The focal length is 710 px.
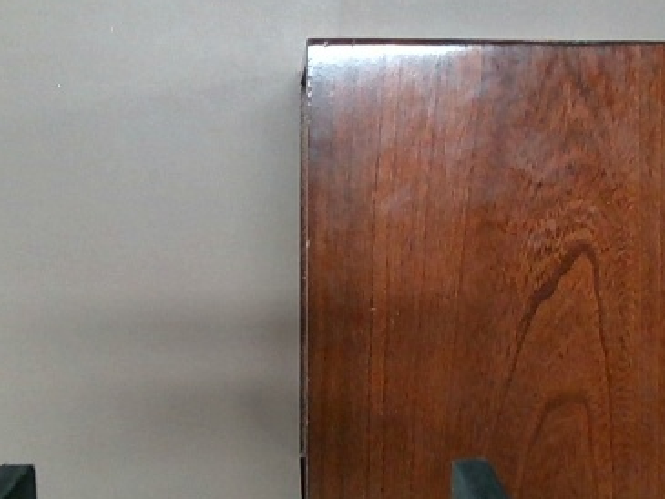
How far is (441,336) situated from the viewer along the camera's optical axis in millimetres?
410

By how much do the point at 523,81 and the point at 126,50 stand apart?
0.335 meters

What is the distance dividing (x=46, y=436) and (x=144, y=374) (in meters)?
0.104

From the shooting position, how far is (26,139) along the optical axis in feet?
1.876

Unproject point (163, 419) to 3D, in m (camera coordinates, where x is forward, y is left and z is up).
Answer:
(0.619, 0.149, -0.149)

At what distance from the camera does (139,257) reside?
1.953 ft

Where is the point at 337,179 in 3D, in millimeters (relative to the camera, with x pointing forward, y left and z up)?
(391, -3, 39)

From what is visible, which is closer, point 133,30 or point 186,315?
point 133,30

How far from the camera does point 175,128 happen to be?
1.908 feet

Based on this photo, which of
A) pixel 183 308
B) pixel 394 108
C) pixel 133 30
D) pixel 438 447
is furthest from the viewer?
pixel 183 308

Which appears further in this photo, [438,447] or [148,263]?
[148,263]

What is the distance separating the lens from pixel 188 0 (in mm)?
566

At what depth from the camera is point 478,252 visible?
40.4cm

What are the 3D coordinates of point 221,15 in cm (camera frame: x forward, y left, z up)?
(57.0, 9.2, 19.3)

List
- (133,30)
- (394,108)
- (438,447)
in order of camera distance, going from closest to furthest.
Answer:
(394,108) < (438,447) < (133,30)

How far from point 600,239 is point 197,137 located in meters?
0.329

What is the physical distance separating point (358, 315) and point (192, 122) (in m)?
0.264

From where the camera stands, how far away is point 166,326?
60.6cm

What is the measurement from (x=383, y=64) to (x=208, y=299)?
0.297 meters

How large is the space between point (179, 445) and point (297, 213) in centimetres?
23.0

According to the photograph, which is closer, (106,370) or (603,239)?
(603,239)

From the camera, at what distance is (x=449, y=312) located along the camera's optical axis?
40.8 centimetres

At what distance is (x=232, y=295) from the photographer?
1.991ft
